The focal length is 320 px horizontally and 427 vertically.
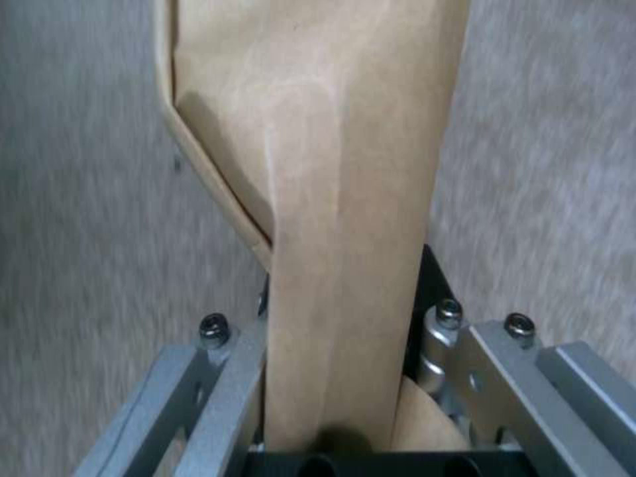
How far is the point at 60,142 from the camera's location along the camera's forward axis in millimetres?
177

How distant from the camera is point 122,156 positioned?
0.179 meters

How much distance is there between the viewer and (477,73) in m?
0.223

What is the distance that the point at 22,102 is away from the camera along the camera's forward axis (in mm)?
184

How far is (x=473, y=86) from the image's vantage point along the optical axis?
0.221m

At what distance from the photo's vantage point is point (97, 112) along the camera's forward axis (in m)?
0.188
